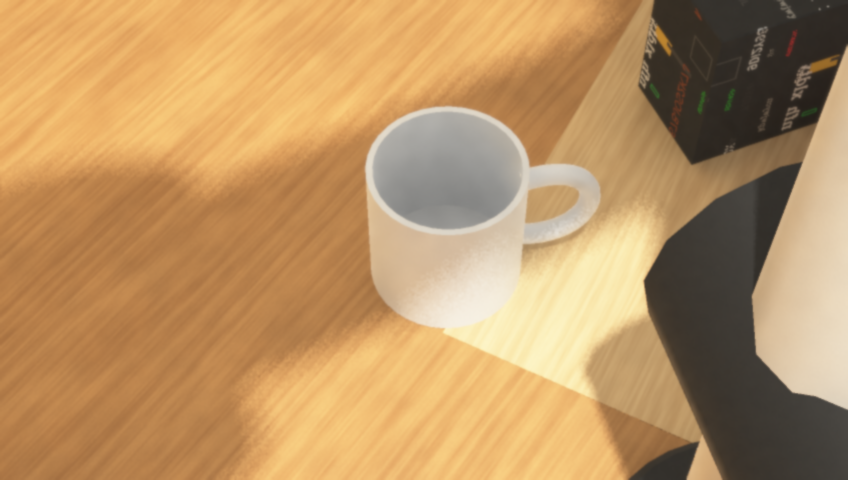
- Depth check: which is nearer the camera, the spot at <696, 26> or the spot at <728, 399>?
= spot at <728, 399>
- distance camera the mug seen at <457, 191>
Use m. Leave out the unit.
= 0.691
- Camera distance of the spot at <481, 431> (m)? Leave out the unit.
= 0.631
- So how far away from us is the spot at <434, 287> in this picture (m)? Leave out the unit.
= 0.635
- Taking depth into account, what's the distance between the mug seen at <457, 191> and the spot at <156, 391> (m)? Leave out the unit.
= 0.177
- Depth of the spot at <754, 96> from the viewer (m)? Leave out the unit.
= 0.693
